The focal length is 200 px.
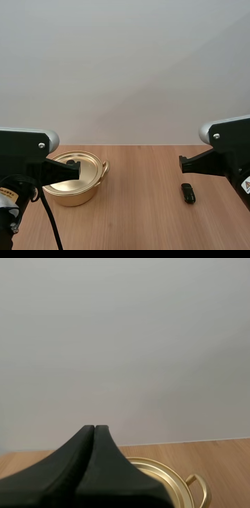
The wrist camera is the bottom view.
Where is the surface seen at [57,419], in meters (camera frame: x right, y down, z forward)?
(-0.161, 0.086, 0.474)

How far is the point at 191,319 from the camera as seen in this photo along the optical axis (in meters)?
0.400

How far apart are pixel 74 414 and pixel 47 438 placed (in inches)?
3.97

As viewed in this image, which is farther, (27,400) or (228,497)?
(27,400)

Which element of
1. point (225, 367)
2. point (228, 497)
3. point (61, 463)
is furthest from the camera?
point (225, 367)

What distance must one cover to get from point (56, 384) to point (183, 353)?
0.279 meters

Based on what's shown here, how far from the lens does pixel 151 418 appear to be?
47.5 centimetres

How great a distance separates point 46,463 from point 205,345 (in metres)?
0.409

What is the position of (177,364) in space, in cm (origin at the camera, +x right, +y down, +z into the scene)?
(11.1, -4.0, 42.9)

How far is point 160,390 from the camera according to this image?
451 mm

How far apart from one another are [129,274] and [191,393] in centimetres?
27.5

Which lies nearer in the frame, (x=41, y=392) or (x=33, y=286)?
(x=33, y=286)

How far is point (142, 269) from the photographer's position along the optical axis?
0.366 meters

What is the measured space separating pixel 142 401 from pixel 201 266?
288 mm

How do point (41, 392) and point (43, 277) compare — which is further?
point (41, 392)

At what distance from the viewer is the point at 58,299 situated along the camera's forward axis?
379 millimetres

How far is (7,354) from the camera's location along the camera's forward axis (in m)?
0.415

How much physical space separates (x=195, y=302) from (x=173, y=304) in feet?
0.140

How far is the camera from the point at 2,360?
1.374 feet

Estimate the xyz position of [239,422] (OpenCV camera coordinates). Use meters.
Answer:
(0.269, 0.092, 0.482)

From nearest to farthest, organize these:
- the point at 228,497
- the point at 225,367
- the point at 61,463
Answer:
1. the point at 61,463
2. the point at 228,497
3. the point at 225,367

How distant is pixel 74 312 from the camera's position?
1.272 ft

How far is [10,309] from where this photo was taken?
38.3 centimetres
